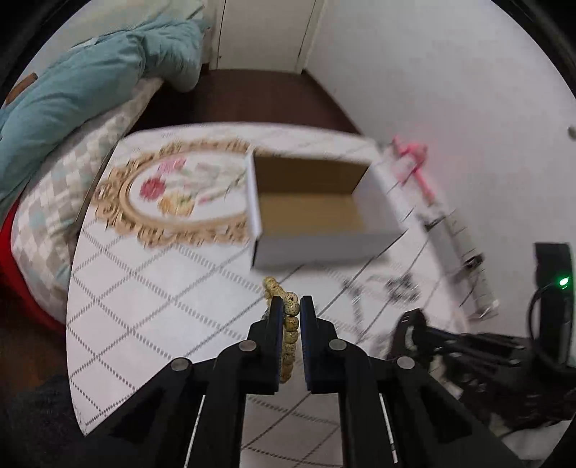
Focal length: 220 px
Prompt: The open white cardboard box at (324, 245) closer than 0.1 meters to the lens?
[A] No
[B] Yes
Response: A

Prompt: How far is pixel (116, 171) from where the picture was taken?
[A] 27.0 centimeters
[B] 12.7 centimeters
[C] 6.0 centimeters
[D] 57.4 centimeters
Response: A

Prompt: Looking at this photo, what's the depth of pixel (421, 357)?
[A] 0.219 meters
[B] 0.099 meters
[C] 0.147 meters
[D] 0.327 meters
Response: C

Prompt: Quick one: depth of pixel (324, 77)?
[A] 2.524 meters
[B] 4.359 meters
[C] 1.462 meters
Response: C

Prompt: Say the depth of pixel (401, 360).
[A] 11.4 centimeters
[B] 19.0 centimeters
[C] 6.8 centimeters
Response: C

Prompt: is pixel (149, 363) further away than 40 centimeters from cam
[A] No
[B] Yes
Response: A

